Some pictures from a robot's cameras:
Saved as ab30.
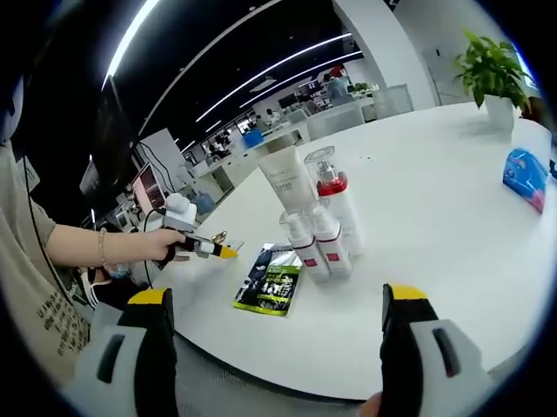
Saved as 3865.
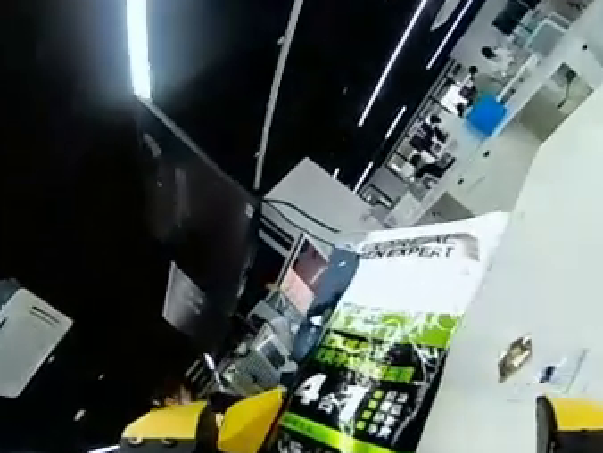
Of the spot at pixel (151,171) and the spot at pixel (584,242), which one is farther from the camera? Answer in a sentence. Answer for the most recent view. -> Comparing how far the spot at pixel (584,242) and the spot at pixel (151,171) are from the camera, the farther is the spot at pixel (151,171).
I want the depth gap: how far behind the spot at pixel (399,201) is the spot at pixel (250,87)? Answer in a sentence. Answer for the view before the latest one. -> Taking the spot at pixel (399,201) as the reference, the spot at pixel (250,87) is farther away by 441.0 cm.
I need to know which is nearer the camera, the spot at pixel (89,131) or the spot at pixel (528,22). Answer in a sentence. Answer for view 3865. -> Of the spot at pixel (89,131) and the spot at pixel (528,22), the lower depth value goes to the spot at pixel (89,131).
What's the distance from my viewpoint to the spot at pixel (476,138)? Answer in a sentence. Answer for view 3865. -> From where the picture was taken, the spot at pixel (476,138) is about 266.6 cm away.
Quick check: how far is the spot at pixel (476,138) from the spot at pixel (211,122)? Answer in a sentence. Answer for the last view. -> The 3D distance between the spot at pixel (476,138) and the spot at pixel (211,122) comes to 224.5 cm.
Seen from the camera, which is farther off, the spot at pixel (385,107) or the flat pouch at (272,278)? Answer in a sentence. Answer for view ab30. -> In terms of distance to the camera, between the spot at pixel (385,107) and the flat pouch at (272,278) the larger belongs to the spot at pixel (385,107).
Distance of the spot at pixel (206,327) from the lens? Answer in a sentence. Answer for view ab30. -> The range from the camera to the spot at pixel (206,327) is 26.4 cm.
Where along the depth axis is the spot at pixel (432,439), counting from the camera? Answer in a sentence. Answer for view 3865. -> In camera coordinates, the spot at pixel (432,439) has a depth of 45.8 cm.
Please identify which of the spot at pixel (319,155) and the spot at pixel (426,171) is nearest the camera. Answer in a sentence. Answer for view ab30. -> Of the spot at pixel (319,155) and the spot at pixel (426,171), the camera is closer to the spot at pixel (319,155).
